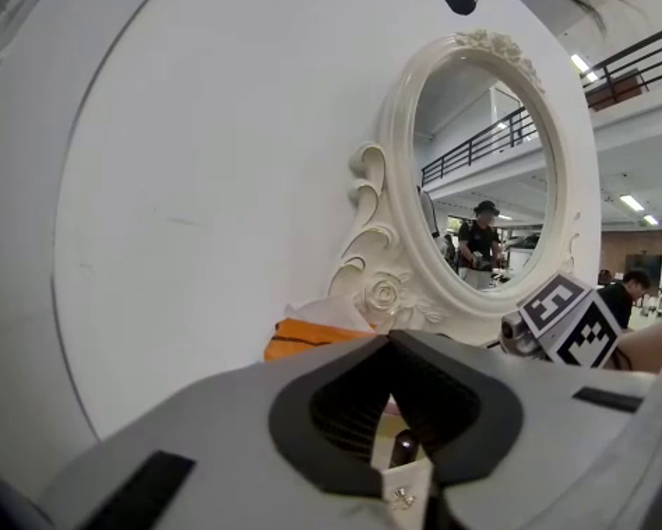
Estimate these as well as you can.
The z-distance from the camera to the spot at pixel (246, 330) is 0.365 m.
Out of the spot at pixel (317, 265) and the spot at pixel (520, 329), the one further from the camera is the spot at pixel (317, 265).
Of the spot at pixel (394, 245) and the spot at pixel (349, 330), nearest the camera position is the spot at pixel (349, 330).
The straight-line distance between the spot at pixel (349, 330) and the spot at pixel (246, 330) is 0.206 m.
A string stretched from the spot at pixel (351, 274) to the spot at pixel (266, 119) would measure 0.291 m.
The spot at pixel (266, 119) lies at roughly 0.302 m from the camera.
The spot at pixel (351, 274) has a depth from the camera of 0.327 m.
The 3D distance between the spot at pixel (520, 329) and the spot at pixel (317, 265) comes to 0.282 m.
